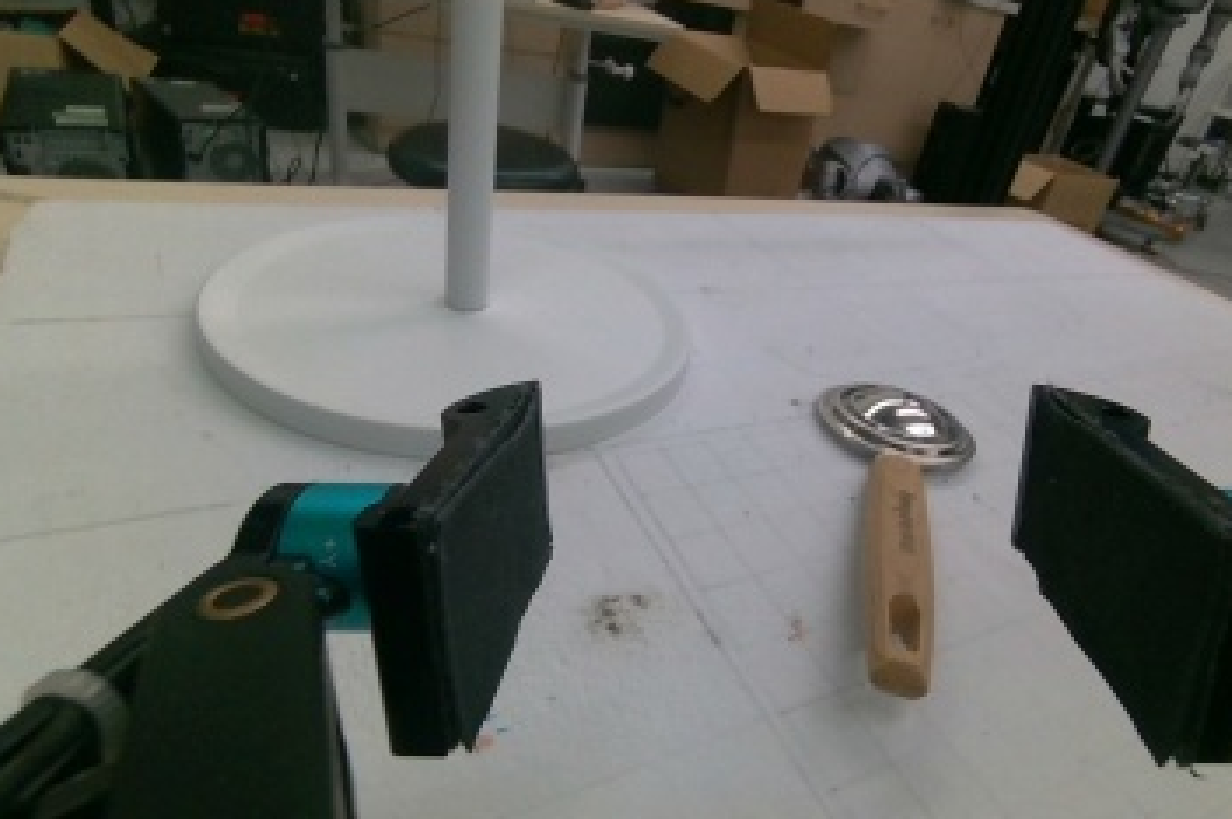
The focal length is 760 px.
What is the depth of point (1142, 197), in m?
3.668
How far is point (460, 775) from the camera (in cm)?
17.8
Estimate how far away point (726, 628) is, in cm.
23.2
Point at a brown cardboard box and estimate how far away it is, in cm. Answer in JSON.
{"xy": [750, 82], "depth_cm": 221.9}
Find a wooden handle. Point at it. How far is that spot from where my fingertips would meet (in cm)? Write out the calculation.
Where the fingertips would meet: pixel (775, 449), depth ~ 11.4 cm
Wooden handle: pixel (897, 530), depth ~ 25.9 cm
Forward = object depth - fingertip depth = 25.9 - 11.4 = 14.5 cm
Right of the fingertips ~ 5.4 cm
Down from the fingertips ~ 3.7 cm
Distance = sqrt(forward**2 + right**2 + down**2) = sqrt(14.5**2 + 5.4**2 + 3.7**2) = 15.9 cm
